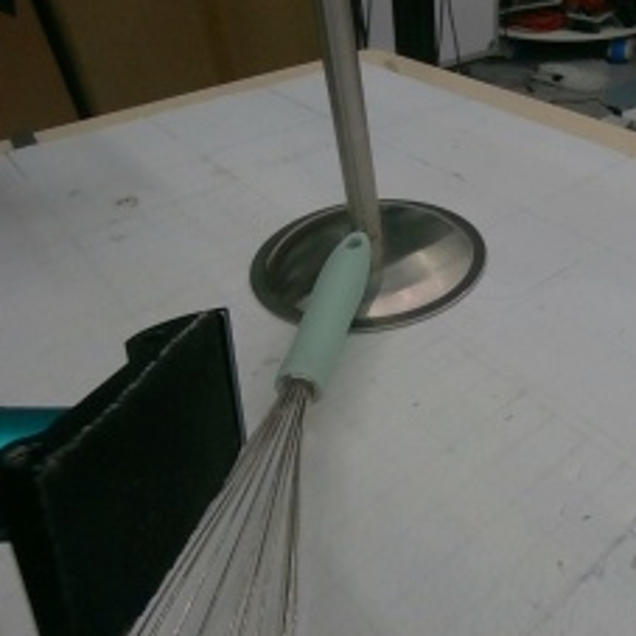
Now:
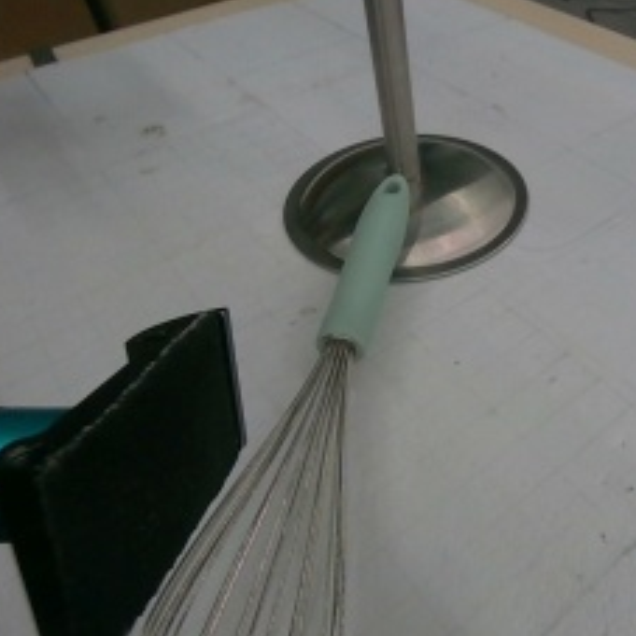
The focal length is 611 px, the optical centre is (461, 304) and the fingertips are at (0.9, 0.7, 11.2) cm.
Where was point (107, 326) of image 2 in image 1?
[71, 379]
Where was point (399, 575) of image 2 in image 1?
[353, 611]
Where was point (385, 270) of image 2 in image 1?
[345, 316]
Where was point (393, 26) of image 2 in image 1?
[352, 95]
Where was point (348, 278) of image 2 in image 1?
[308, 324]
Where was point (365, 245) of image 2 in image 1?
[325, 293]
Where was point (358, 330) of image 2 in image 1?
[317, 371]
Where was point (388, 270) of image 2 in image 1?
[347, 317]
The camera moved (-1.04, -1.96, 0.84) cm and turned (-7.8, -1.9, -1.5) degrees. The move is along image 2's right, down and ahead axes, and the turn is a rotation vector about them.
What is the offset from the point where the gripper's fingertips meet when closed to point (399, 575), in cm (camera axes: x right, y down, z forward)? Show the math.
In image 1: (353, 611)
Lens distortion: small
Corrected for the turn = (353, 611) rotated by (7.8, 1.9, 1.5) degrees = (373, 509)
Shift in y = 509 - 575 = -66 px
Pixels from centre = 509 - 304 = 205 px
Depth = (focal length * move down - pixels from centre * move ahead) / shift = (611 * (-1.96) - 205 * 0.84) / (-66) = (-1197.56 - 172.2) / (-66) = -1369.76 / (-66) = 20.8 cm
Right of the camera = (x - centre x) * depth / focal length = (399 - 461) * 20.8 / 611 = -2.1 cm
Down from the camera = (y - centre y) * depth / focal length = (575 - 304) * 20.8 / 611 = 9.2 cm
From the fingertips = (right, down, depth) - fingertips = (-2.1, 9.2, 20.8) - (0.9, 0.7, 11.2) = (-3.0, 8.5, 9.6) cm
Between the fingers? no
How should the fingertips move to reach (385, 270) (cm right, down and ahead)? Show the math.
In image 1: (345, 316)
Lens distortion: small
Corrected for the turn = (345, 316) rotated by (7.8, 1.9, 1.5) degrees = (366, 230)
Shift in y = 230 - 270 = -40 px
Pixels from centre = 230 - 304 = -74 px
Depth = (focal length * move down - pixels from centre * move ahead) / shift = (611 * (-1.96) - (-74) * 0.84) / (-40) = (-1197.56 - (-62.16)) / (-40) = -1135.4 / (-40) = 28.4 cm
Right of the camera = (x - centre x) * depth / focal length = (385 - 461) * 28.4 / 611 = -3.5 cm
Down from the camera = (y - centre y) * depth / focal length = (270 - 304) * 28.4 / 611 = -1.6 cm
From the fingertips = (right, down, depth) - fingertips = (-3.5, -1.6, 28.4) - (0.9, 0.7, 11.2) = (-4.4, -2.3, 17.2) cm
Between the fingers? no
